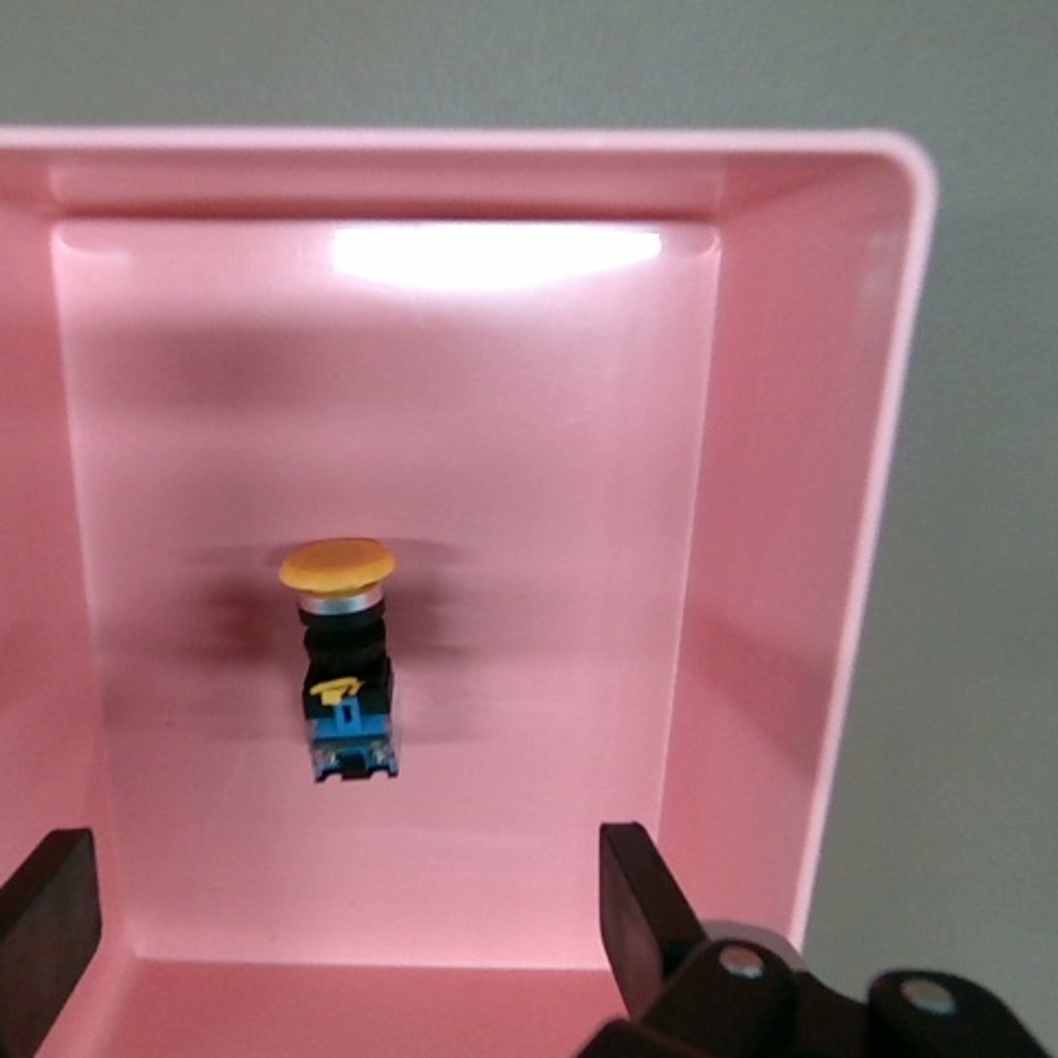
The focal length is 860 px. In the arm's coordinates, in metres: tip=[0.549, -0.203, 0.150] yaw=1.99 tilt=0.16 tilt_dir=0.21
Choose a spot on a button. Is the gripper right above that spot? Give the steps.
Button: pixel (338, 660)
Spot straight below the gripper: (382, 606)
Error right in the picture ≈ -0.015 m
Error up in the picture ≈ -0.017 m
Picture right, in the arm's axes = (cos(yaw), sin(yaw)) = (cos(1.99), sin(1.99)) = (-0.407, 0.913)
Picture up, in the arm's axes = (-sin(yaw), cos(yaw)) = (-0.913, -0.407)
Move = error right × picture right + error up × picture up = -0.015 × (-0.407, 0.913) + (-0.017) × (-0.913, -0.407) = (0.022, -0.007) m
Target = tip + move = (0.549, -0.203) + (0.022, -0.007) = (0.571, -0.210) m
Distance to move = √(0.022² + (-0.007)²) = 0.023 m
Lined up (within 0.02 m)? 0.023 ≥ 0.02, so no
